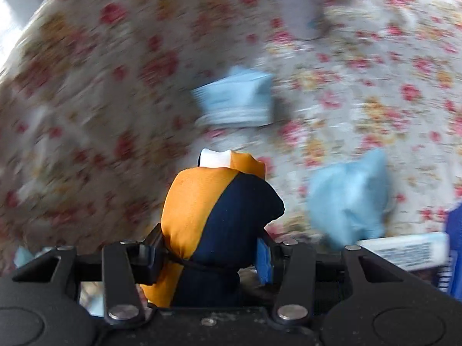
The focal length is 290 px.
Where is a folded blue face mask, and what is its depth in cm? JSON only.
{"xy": [236, 95], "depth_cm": 28.6}
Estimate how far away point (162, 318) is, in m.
0.06
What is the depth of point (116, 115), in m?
0.26
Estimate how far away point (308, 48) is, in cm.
34.4
